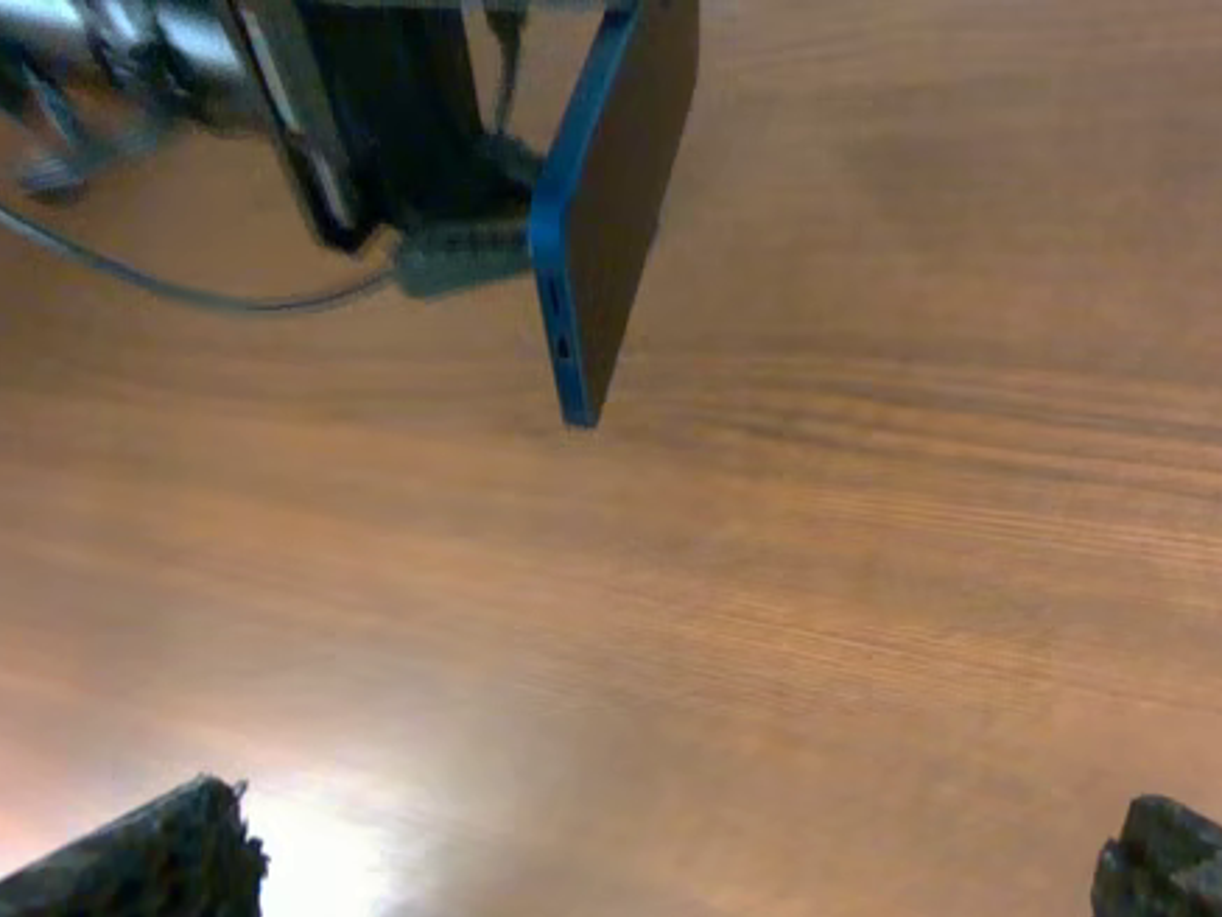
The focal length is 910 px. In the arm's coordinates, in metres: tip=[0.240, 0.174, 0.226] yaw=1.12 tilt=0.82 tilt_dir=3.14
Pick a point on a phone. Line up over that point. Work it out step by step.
Phone: at (613, 169)
Going straight down, the gripper lands at: (985, 796)
Gap right in the image ~ -0.056 m
Gap up in the image ~ 0.150 m
Image right, in the arm's axes = (cos(yaw), sin(yaw)) = (cos(1.12), sin(1.12)) = (0.436, 0.900)
Image up, in the arm's axes = (-sin(yaw), cos(yaw)) = (-0.900, 0.436)
Move = gap right * image right + gap up * image up = -0.056 * (0.436, 0.900) + 0.150 * (-0.900, 0.436) = (-0.159, 0.015) m
New position = tip + move = (0.240, 0.174) + (-0.159, 0.015) = (0.081, 0.189) m
Distance to move = sqrt((-0.159)**2 + 0.015**2) = 0.160 m
Lined up before moving (within 0.02 m)? 0.160 >= 0.02, so no
